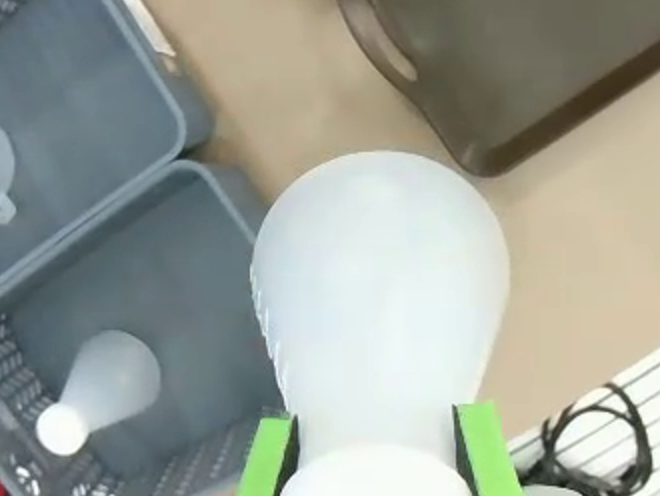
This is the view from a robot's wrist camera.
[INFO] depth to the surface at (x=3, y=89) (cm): 61.2
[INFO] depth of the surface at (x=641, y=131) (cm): 57.1
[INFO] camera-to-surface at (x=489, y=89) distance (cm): 57.5
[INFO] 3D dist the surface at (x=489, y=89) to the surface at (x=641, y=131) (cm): 13.6
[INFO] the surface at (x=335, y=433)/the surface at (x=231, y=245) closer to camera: surface at (x=335, y=433)
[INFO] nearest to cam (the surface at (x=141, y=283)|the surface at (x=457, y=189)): surface at (x=457, y=189)
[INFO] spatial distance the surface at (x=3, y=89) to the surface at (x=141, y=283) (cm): 22.2
